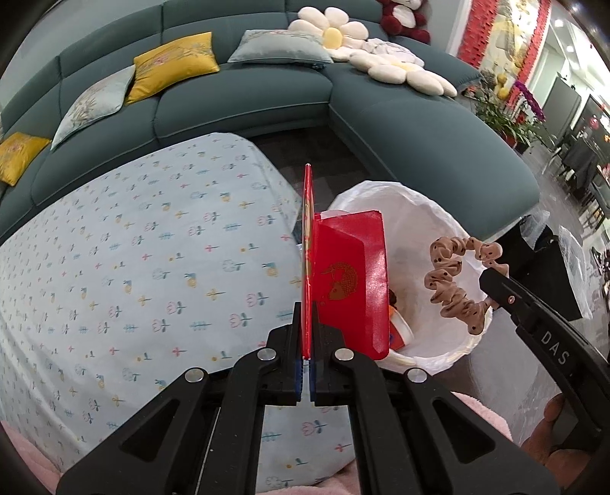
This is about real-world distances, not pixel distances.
direct distance the spot at [126, 205]–the spot at [230, 110] ... 57.5 cm.
the spot at [221, 228] depth (from camera) ... 29.7 cm.
closer: the spot at [126, 205] or the spot at [230, 110] ... The spot at [126, 205].
less depth (the spot at [502, 198] vs the spot at [250, 85]) ... The spot at [502, 198].
closer to camera (the spot at [170, 172] vs the spot at [442, 90]) ... The spot at [170, 172].
est. distance the spot at [250, 85] to the spot at [170, 172] ... 57.8 cm.
Euclidean the spot at [221, 228]–the spot at [442, 90] ... 96.3 cm.
